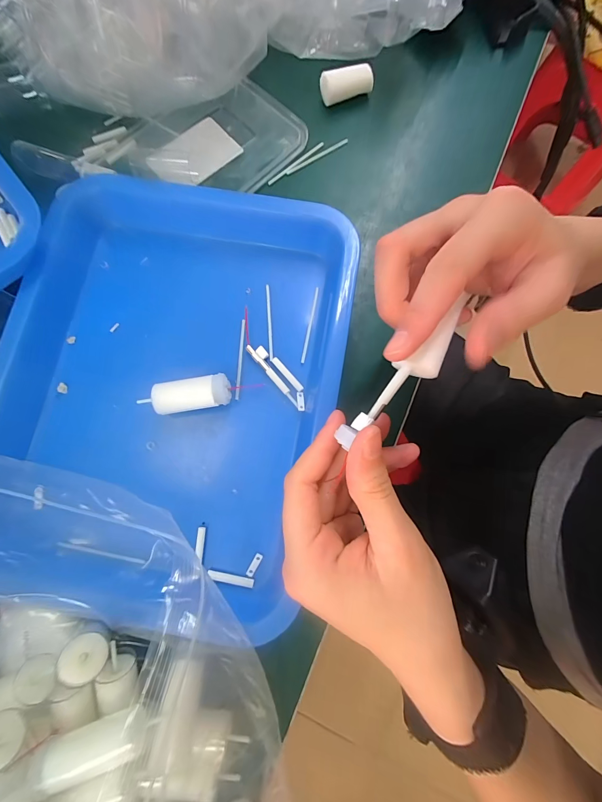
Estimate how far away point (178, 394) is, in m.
0.207
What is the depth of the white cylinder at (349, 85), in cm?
27.0
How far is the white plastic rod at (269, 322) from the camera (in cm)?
23.2
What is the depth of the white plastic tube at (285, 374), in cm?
22.2
